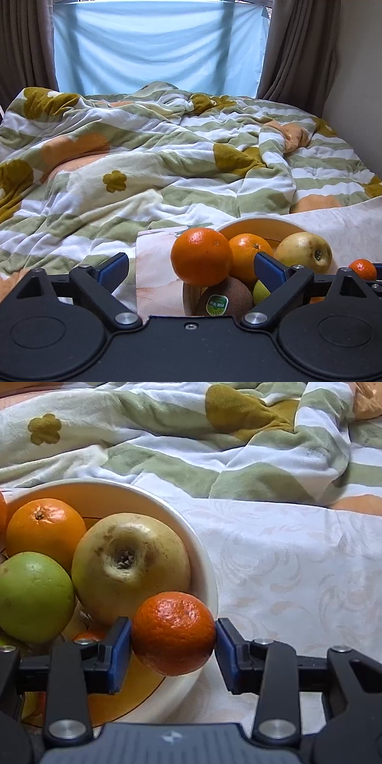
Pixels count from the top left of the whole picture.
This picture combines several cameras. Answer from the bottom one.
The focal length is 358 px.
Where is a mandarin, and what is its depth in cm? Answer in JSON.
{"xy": [173, 633], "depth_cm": 12.4}
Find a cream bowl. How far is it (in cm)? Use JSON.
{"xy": [205, 563], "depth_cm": 21.5}
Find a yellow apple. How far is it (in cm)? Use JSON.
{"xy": [130, 565], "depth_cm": 18.9}
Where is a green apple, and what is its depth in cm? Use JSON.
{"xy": [31, 597], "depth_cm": 17.8}
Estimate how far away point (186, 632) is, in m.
0.124
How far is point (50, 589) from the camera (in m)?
0.183
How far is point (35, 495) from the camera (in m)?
0.257
